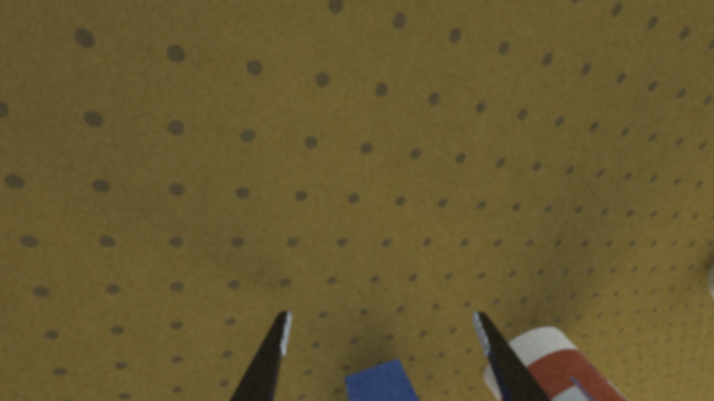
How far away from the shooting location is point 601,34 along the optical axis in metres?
0.123

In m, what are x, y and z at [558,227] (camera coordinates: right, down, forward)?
(0.087, 0.012, 0.166)

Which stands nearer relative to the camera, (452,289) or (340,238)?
(340,238)

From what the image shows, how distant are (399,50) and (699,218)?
0.656ft

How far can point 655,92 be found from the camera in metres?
0.143

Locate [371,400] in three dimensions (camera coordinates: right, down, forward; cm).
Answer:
(0.6, 8.7, 16.1)

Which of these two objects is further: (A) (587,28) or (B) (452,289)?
(B) (452,289)

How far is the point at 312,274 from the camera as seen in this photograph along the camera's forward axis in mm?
134

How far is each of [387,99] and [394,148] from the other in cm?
1.6

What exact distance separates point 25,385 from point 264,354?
0.263ft

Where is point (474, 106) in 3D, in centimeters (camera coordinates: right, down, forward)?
(3.6, -2.9, 12.1)

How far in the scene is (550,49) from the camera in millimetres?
119

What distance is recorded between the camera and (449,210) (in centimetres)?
13.9

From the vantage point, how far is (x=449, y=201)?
0.450ft

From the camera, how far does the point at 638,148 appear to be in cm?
15.6

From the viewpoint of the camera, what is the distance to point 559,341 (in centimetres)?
20.0

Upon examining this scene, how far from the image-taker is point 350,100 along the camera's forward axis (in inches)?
4.19

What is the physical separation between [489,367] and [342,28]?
192mm

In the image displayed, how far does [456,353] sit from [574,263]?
7.3 cm

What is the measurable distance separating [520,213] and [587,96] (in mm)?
47
